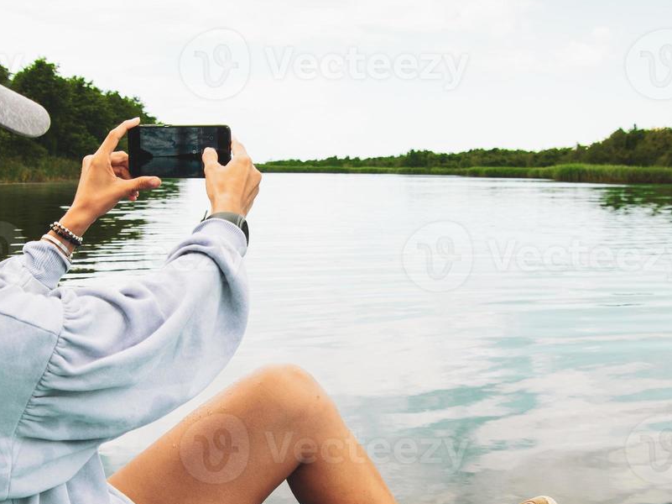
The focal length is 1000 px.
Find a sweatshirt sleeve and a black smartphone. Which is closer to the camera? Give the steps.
Sweatshirt sleeve: pixel (143, 342), depth ≈ 95.8 cm
Black smartphone: pixel (174, 149), depth ≈ 128.4 cm
Compare the depths: 95.8 < 128.4
Answer: sweatshirt sleeve
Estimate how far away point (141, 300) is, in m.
0.982
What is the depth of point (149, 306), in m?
0.982
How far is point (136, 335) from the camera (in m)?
0.973
